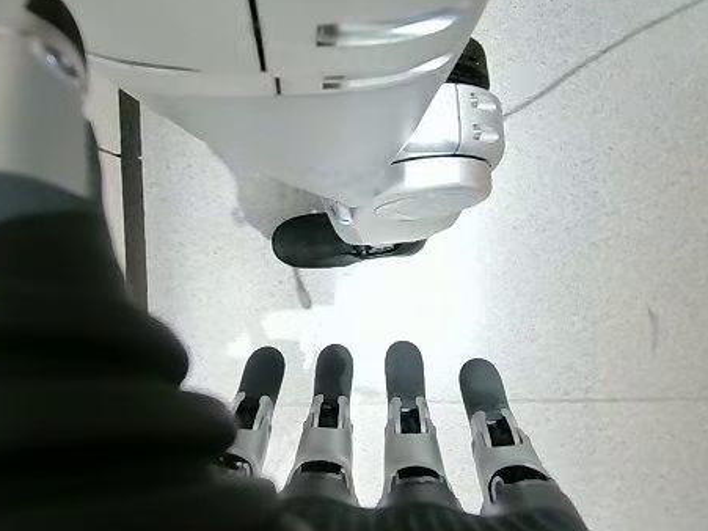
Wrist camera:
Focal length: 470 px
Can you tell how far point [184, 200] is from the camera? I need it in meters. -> 0.530
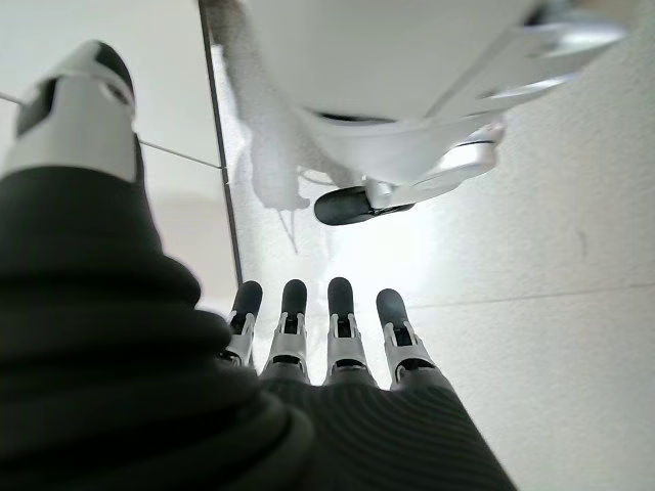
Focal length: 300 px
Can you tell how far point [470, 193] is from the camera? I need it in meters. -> 0.497
